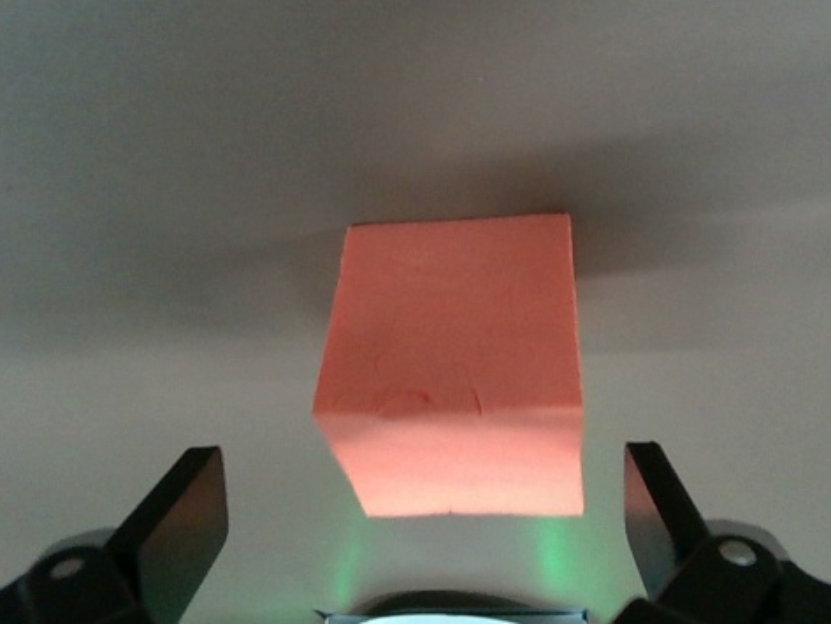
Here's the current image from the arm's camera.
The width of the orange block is 6.2 cm.
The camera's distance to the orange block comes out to 15.5 cm.
